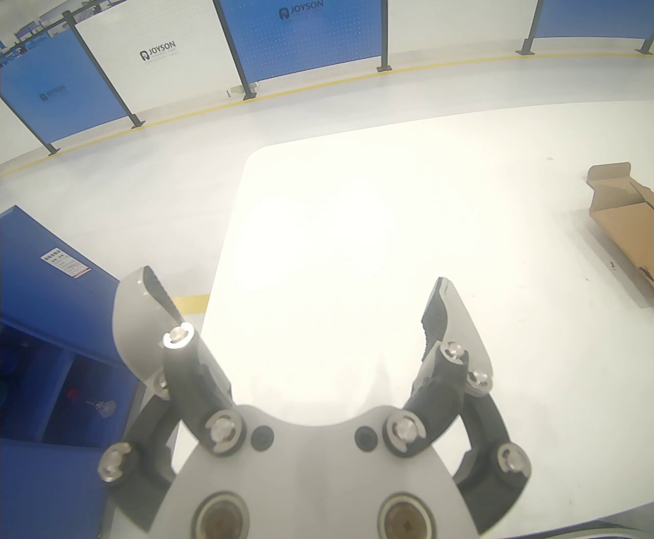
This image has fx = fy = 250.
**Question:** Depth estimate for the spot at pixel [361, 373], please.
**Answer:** Approximately 9.2 inches.

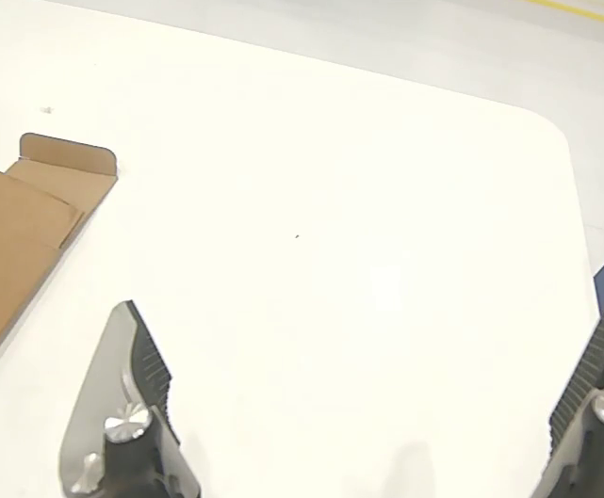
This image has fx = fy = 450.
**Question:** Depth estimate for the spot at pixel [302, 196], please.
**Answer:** Approximately 14.5 inches.

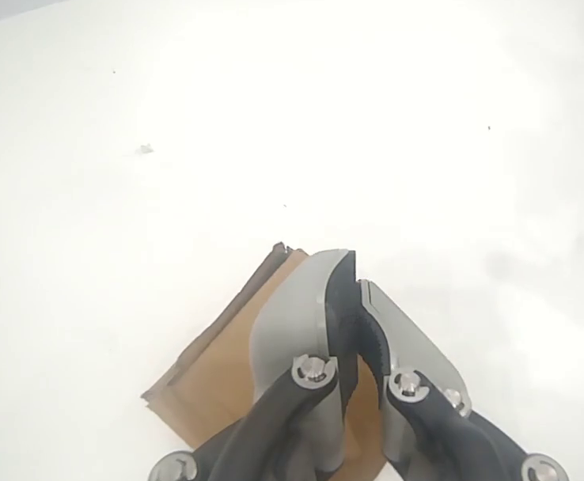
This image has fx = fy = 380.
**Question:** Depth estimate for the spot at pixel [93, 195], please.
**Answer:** Approximately 11.0 inches.

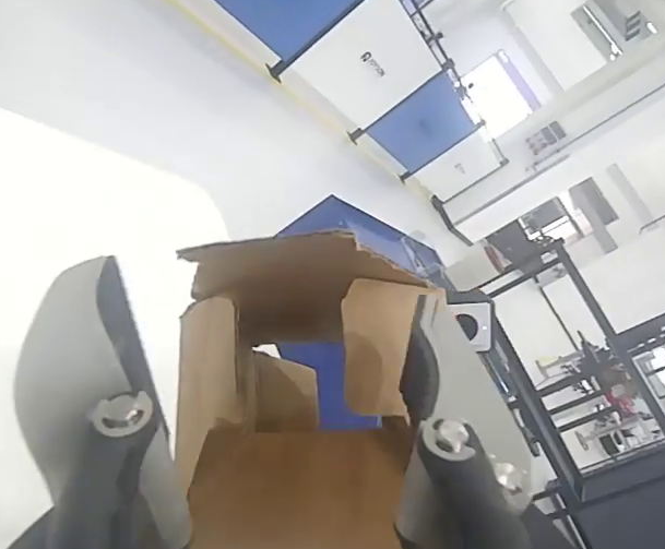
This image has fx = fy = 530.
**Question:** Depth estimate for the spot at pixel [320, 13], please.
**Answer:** Approximately 151.2 inches.

